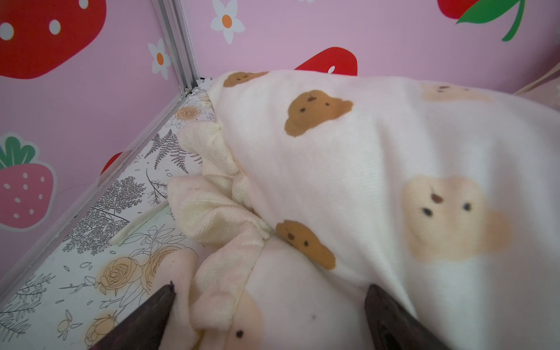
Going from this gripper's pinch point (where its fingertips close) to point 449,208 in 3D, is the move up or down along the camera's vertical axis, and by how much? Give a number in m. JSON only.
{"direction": "up", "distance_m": 0.041}

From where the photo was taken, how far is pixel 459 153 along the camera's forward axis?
0.072 metres

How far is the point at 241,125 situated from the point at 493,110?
11.9 centimetres

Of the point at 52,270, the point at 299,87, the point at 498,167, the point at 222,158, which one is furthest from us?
the point at 52,270

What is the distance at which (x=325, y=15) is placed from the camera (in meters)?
0.297

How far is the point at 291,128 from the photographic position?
10.5 cm

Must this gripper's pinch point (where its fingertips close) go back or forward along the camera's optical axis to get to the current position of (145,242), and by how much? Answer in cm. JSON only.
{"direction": "forward", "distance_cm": 9.5}

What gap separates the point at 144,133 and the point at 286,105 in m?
0.266

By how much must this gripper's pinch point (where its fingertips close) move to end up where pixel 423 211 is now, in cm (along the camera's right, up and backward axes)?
(5.2, 4.0, 2.7)

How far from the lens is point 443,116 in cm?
8.0

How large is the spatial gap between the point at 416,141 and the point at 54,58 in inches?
15.39

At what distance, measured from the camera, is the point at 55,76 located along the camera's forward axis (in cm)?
25.0

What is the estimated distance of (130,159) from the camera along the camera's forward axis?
0.260 metres

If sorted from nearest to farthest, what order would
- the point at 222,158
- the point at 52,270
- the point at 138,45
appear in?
the point at 222,158 < the point at 52,270 < the point at 138,45

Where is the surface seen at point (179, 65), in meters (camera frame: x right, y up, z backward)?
(-0.175, 0.200, -0.362)

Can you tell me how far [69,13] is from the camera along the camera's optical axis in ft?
0.804

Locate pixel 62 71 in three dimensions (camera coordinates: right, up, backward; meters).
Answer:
(-0.276, 0.134, -0.255)

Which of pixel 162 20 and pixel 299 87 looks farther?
pixel 162 20

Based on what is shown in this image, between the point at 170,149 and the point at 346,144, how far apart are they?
24.9 centimetres

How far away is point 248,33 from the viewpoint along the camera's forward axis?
32.3 cm

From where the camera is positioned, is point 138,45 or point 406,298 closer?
point 406,298

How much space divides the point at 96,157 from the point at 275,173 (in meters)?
0.296

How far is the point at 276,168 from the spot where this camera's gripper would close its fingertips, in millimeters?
59

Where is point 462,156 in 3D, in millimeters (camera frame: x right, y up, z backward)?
(69, 8, -71)

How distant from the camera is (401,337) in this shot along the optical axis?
2.72 inches

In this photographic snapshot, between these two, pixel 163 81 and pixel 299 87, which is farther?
pixel 163 81
